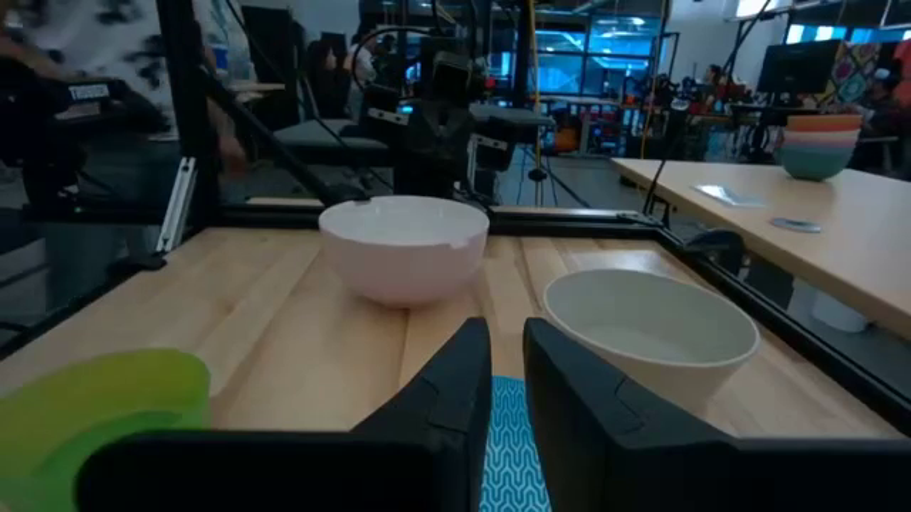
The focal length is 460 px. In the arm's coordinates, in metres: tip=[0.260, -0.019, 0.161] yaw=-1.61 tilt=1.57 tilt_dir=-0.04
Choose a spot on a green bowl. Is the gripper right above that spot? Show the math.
Green bowl: at (90, 414)
Where the gripper would land: below the picture
Gap right in the picture: about -0.258 m
Gap up in the picture: about 0.161 m
Picture right, in the arm's axes = (cos(yaw), sin(yaw)) = (cos(-1.61), sin(-1.61)) = (-0.039, -0.999)
Picture up, in the arm's axes = (-sin(yaw), cos(yaw)) = (0.999, -0.039)
Move = gap right * picture right + gap up * picture up = -0.258 * (-0.039, -0.999) + 0.161 * (0.999, -0.039) = (0.171, 0.251) m
New position = tip + move = (0.260, -0.019) + (0.171, 0.251) = (0.431, 0.232) m
Length of the move = sqrt(0.171^2 + 0.251^2) = 0.304 m
Lined up (within 0.02 m)? 0.304 >= 0.02, so no
